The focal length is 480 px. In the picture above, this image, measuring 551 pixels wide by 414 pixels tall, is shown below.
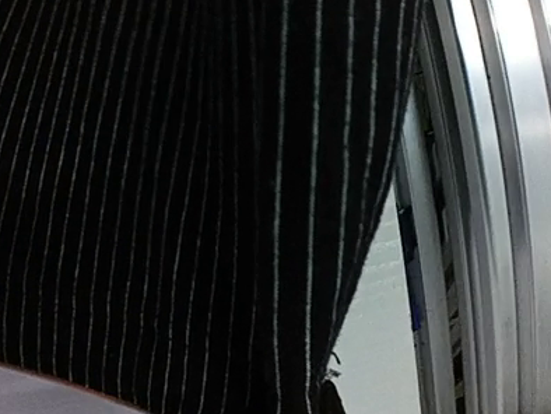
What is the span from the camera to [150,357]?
0.127 m

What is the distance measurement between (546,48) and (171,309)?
0.541ft

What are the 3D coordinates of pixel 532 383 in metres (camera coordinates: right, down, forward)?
(0.109, 0.079, 0.176)

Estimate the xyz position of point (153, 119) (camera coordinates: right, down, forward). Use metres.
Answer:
(-0.034, -0.024, 0.128)

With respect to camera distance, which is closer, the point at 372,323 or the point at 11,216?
the point at 11,216

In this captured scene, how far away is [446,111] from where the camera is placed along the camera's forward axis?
0.530 feet

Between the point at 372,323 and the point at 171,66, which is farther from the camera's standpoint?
the point at 372,323

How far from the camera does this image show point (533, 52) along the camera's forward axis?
15.8cm

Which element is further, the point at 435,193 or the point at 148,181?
the point at 435,193

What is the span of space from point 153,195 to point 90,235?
0.076 ft

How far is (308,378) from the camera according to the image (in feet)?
0.250

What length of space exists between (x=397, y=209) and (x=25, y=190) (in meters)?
0.123

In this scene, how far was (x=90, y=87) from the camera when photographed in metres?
0.129

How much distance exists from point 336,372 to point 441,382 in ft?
0.153

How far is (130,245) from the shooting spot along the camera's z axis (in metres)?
0.129

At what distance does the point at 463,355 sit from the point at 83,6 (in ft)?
0.608

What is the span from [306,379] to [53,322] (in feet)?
0.293

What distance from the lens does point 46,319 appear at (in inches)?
5.11

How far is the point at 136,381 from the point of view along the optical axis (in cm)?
12.8

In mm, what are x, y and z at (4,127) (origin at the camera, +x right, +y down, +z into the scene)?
(-82, -22, 126)

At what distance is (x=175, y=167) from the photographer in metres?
0.127
